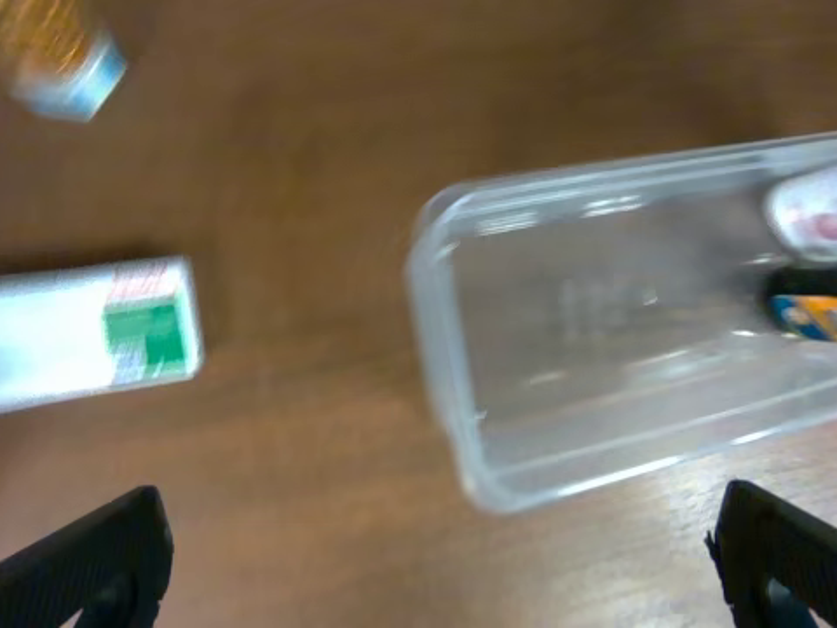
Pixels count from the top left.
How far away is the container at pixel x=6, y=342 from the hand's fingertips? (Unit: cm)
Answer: About 24.6 centimeters
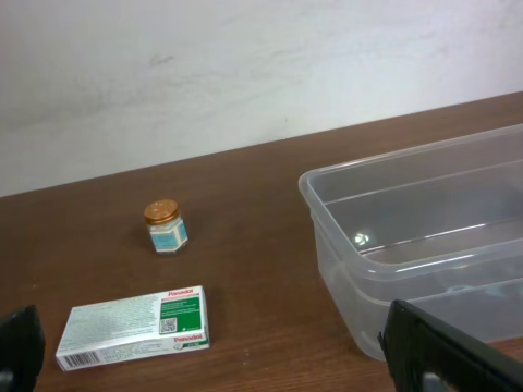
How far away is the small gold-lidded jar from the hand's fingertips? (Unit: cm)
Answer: About 29.8 centimeters
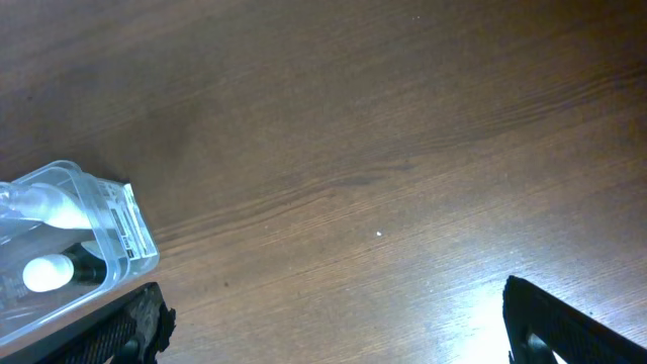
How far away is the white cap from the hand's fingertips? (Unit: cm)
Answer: About 30.4 centimeters
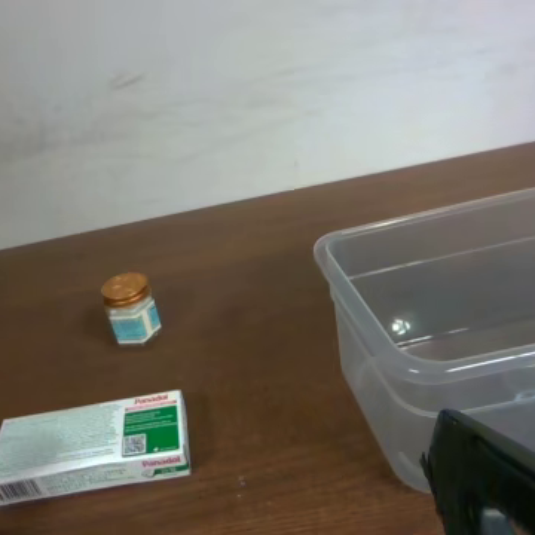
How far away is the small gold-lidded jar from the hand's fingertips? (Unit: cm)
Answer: About 30.0 centimeters
